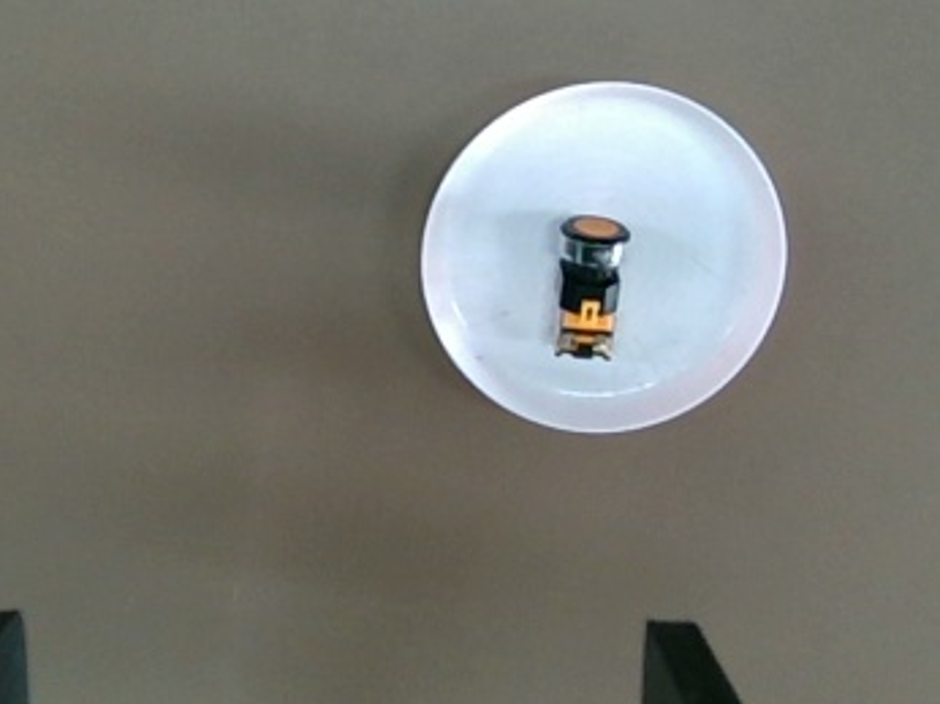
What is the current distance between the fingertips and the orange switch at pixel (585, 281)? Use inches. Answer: approx 15 in
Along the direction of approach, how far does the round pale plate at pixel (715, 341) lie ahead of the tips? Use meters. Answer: The round pale plate at pixel (715, 341): 0.39 m.
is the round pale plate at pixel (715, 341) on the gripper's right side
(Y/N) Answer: Y
